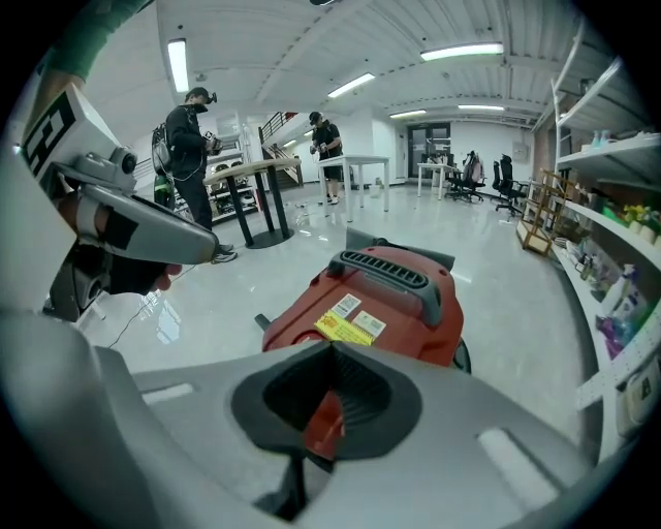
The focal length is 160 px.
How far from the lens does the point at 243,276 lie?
1.06 metres

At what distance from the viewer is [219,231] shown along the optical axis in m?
2.39

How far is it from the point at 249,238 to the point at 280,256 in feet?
1.78

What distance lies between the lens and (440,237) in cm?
129.1

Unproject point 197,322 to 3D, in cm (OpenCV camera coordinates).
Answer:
(-75.8, 34.7, 68.6)

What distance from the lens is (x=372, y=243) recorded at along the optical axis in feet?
1.13

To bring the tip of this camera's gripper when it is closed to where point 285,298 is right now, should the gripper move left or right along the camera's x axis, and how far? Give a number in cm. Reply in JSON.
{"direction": "left", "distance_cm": 24.7}

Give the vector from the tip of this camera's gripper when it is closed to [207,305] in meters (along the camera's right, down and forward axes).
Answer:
(-0.780, 0.223, 0.704)

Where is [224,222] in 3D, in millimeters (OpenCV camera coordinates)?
(-2420, -892, 3066)

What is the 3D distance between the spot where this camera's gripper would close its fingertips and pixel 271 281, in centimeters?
95.4

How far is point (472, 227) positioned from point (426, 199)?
173.9 centimetres

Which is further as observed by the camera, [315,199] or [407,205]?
[315,199]

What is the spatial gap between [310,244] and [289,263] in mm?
343

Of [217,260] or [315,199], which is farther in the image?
[315,199]

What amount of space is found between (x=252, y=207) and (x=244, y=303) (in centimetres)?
317.4

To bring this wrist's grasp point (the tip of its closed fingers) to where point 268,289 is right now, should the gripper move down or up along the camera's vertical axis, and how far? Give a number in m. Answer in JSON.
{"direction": "down", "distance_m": 0.119}

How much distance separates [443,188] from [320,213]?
348.3cm

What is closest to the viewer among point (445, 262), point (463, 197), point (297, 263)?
point (445, 262)

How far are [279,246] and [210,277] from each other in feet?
2.24

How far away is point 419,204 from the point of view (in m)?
2.54

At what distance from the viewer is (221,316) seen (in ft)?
2.38

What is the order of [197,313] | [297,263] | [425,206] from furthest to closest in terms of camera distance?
[425,206]
[297,263]
[197,313]

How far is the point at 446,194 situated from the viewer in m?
3.24

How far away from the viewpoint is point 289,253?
129.8cm

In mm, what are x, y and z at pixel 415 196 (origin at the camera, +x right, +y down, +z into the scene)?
(1999, -1541, 3250)

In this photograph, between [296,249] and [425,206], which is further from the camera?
[425,206]

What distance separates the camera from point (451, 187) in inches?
133.83
